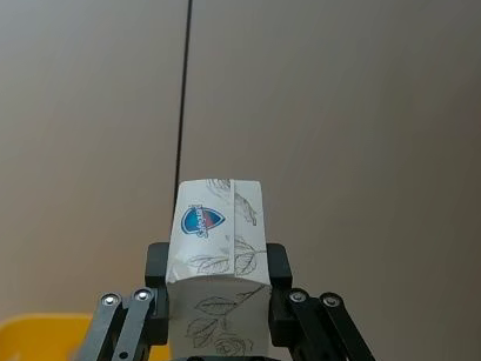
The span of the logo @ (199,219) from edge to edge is 12 millimetres.
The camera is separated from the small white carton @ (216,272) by 150 millimetres.
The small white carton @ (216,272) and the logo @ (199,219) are 24 millimetres apart.
